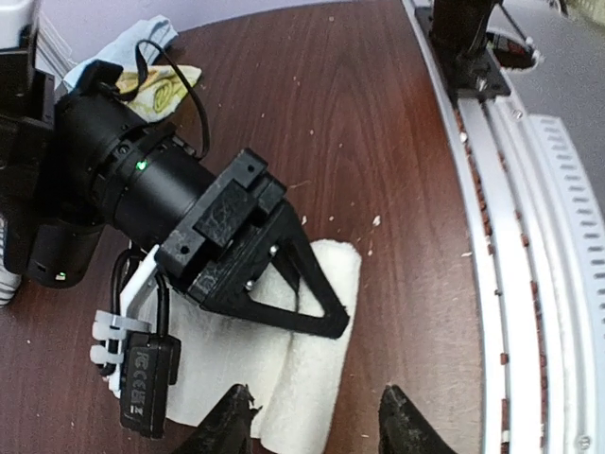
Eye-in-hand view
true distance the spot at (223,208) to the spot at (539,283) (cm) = 21.0
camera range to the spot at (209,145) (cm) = 28.9
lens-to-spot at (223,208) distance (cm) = 12.5
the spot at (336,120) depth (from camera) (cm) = 27.6
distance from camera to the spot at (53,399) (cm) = 20.1
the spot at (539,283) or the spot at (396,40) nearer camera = spot at (539,283)
